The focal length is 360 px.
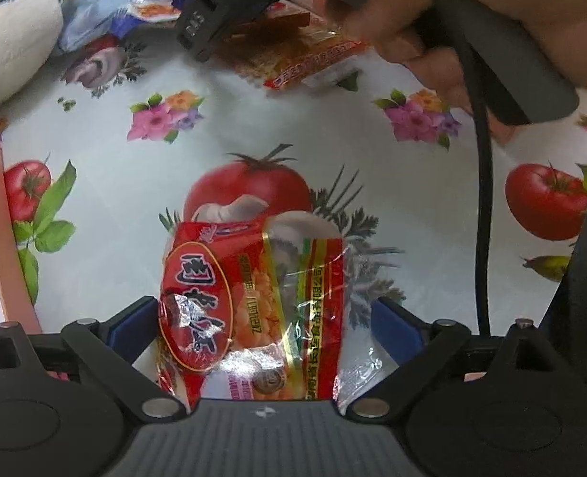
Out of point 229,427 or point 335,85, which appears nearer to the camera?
point 229,427

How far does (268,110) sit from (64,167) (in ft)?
0.469

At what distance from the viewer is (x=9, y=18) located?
17.8cm

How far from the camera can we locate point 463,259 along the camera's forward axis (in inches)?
6.77

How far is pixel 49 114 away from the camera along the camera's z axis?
0.227m

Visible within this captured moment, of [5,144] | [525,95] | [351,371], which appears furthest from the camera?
[5,144]

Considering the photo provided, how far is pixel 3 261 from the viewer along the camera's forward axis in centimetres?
13.8

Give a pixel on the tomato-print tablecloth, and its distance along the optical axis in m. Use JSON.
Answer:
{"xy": [411, 215], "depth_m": 0.183}

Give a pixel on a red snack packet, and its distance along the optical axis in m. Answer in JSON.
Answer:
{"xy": [249, 301], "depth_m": 0.135}

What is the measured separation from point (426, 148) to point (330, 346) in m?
0.139

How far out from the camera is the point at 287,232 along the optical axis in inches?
6.41

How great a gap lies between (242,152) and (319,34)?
0.135m

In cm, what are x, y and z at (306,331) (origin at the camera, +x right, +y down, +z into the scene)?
(0.5, 3.5, 13.3)

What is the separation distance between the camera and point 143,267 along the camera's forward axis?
166mm

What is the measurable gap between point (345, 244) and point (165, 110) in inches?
5.94

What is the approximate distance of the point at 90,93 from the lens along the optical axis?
0.237 meters

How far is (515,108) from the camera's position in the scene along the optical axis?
4.81 inches

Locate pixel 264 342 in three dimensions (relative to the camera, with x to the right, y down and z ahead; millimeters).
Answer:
(-10, 39, 130)

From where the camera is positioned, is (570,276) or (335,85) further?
(335,85)
